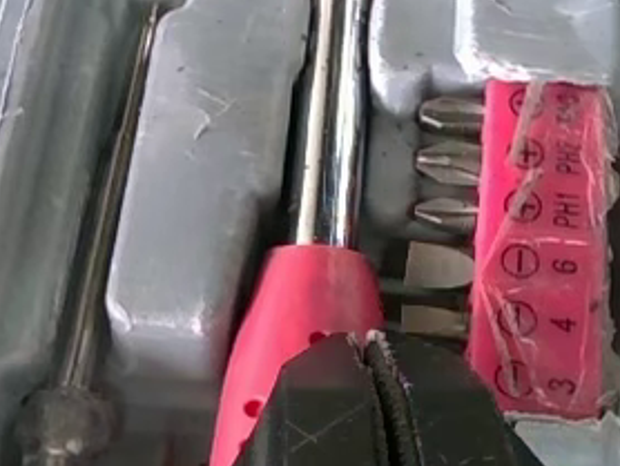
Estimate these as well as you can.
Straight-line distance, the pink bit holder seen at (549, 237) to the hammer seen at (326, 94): 0.036 m.
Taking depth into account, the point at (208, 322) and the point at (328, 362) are 0.022 m apart.
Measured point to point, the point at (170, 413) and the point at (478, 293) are 0.043 m apart.
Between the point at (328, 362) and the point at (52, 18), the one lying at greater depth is the point at (52, 18).
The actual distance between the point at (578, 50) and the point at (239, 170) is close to 0.051 m.
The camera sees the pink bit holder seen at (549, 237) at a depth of 0.115 m.
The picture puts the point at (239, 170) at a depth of 0.118 m.
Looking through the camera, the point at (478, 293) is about 0.113 m away.
